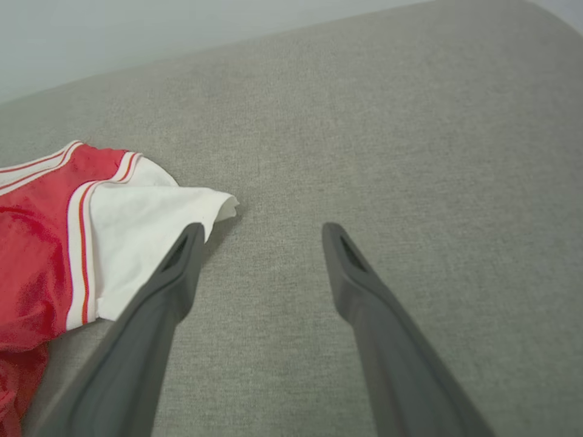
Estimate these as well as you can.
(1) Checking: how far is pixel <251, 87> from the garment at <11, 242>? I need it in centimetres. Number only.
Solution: 25
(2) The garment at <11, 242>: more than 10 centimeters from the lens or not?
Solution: yep
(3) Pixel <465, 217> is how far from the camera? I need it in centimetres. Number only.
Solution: 20
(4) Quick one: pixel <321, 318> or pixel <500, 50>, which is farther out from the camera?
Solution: pixel <500, 50>
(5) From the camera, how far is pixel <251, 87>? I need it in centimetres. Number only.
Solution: 29
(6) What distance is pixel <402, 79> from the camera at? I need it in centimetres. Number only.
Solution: 27
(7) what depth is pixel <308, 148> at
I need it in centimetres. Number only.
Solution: 24
